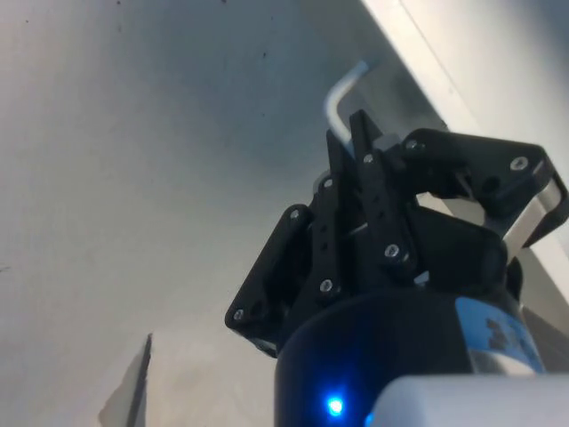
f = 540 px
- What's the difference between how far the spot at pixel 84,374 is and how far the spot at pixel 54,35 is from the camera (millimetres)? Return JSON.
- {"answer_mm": 100}
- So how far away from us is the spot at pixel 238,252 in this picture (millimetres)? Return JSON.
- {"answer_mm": 561}
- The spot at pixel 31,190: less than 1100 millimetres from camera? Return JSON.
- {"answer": true}
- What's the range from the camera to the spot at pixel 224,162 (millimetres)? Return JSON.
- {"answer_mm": 528}
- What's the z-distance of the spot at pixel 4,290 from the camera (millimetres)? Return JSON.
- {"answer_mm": 521}
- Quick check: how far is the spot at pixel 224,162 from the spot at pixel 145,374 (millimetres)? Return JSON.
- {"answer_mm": 243}
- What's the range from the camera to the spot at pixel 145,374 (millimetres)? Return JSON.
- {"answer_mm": 578}
